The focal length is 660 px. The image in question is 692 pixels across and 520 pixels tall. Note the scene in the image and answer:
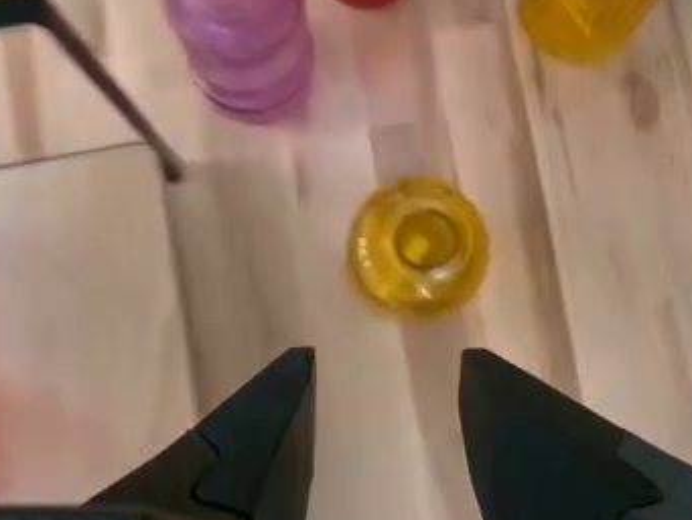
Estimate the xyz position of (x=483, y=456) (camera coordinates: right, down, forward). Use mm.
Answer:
(19, 28, 93)

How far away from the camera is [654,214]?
1.167ft

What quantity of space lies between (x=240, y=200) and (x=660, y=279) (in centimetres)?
22.9

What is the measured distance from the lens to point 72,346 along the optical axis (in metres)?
0.30

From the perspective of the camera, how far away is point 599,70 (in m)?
0.36

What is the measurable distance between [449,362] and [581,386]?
0.07m

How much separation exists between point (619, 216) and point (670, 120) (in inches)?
2.42

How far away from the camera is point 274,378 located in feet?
0.30

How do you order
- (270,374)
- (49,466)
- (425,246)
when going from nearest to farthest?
(270,374) < (425,246) < (49,466)

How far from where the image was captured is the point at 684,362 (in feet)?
1.14

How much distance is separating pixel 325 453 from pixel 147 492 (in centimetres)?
28.9

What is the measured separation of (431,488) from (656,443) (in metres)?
0.12

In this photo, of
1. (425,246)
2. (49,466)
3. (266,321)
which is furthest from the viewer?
(266,321)

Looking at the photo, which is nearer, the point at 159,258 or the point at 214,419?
the point at 214,419

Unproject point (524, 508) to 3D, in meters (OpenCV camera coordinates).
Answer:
(0.022, 0.030, 0.080)

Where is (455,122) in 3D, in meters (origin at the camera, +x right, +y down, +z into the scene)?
(0.060, -0.075, 0.360)

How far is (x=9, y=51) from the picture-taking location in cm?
36.2

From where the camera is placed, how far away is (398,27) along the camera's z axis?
366mm

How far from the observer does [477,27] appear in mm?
367

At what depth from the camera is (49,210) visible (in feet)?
1.01

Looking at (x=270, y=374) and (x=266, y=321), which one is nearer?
(x=270, y=374)

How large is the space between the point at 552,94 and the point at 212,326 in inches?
8.81

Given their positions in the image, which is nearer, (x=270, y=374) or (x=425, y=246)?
(x=270, y=374)
